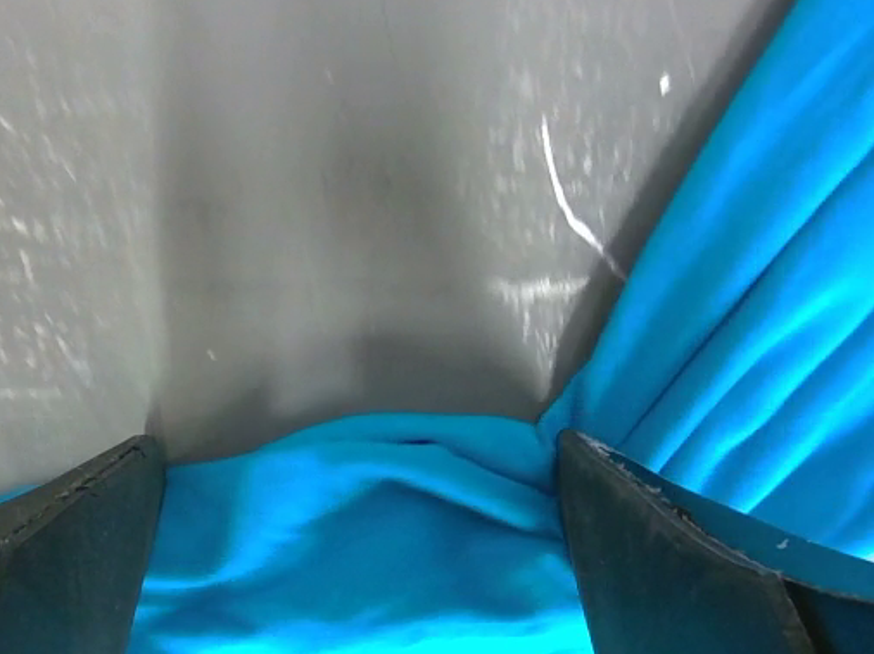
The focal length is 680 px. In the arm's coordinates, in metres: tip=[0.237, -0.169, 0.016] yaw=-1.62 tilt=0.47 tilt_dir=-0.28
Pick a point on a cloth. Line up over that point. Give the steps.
Cloth: at (360, 606)
Spot straight below the gripper: (355, 448)
Error right in the picture ~ -0.002 m
Error up in the picture ~ -0.022 m
Picture right, in the arm's axes = (cos(yaw), sin(yaw)) = (cos(-1.62), sin(-1.62)) = (-0.049, -0.999)
Picture up, in the arm's axes = (-sin(yaw), cos(yaw)) = (0.999, -0.049)
Move = error right * picture right + error up * picture up = -0.002 * (-0.049, -0.999) + (-0.022) * (0.999, -0.049) = (-0.022, 0.003) m
Goal = tip + move = (0.237, -0.169) + (-0.022, 0.003) = (0.215, -0.166) m
Distance to move = sqrt((-0.022)**2 + 0.003**2) = 0.022 m
Lined up already (within 0.02 m)? 0.022 >= 0.02, so no
